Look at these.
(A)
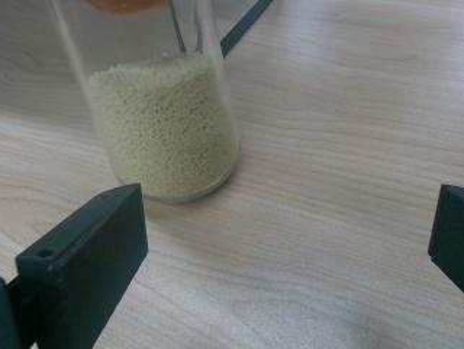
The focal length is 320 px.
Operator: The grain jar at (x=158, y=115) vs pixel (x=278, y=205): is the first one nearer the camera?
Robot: Yes
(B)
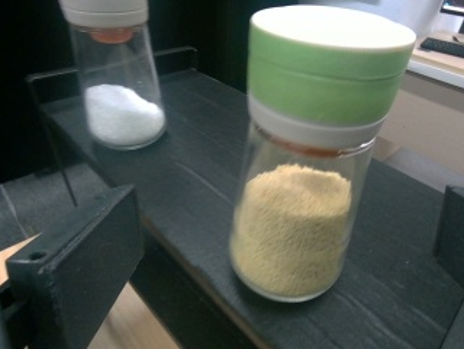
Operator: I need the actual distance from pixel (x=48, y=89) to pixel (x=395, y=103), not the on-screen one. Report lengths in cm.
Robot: About 133.6 cm
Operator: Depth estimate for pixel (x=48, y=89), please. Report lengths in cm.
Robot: About 37.0 cm
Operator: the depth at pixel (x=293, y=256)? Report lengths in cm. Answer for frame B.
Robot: About 16.7 cm
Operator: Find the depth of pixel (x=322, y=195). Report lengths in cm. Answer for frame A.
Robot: About 11.8 cm
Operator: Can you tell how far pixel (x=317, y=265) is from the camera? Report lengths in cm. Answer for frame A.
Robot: About 10.1 cm
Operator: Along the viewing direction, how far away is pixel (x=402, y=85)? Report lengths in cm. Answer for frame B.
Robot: About 126.0 cm
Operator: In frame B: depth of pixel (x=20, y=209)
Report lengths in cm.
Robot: About 156.7 cm
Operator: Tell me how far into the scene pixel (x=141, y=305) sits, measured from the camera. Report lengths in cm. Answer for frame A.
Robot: About 9.9 cm
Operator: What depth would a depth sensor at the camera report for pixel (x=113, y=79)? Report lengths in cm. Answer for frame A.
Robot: About 8.9 cm
